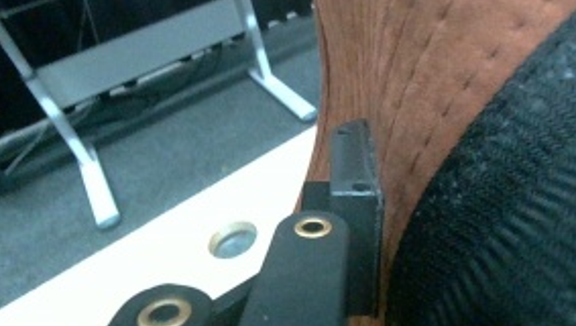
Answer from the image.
Which is farther from the spot the photo was taken from, the surface at (x=271, y=84) or the surface at (x=412, y=198)? Use a full sentence.
Depth comparison of the surface at (x=271, y=84) and the surface at (x=412, y=198): the farther is the surface at (x=271, y=84).
the depth at the surface at (x=493, y=151)? Use a full sentence.
Relative to the camera, the surface at (x=493, y=151) sits at a depth of 0.06 meters.
Is the surface at (x=149, y=113) or the surface at (x=29, y=227) the nearer one? Use a full sentence.
The surface at (x=149, y=113) and the surface at (x=29, y=227) differ in depth, and the closer of them is the surface at (x=29, y=227).
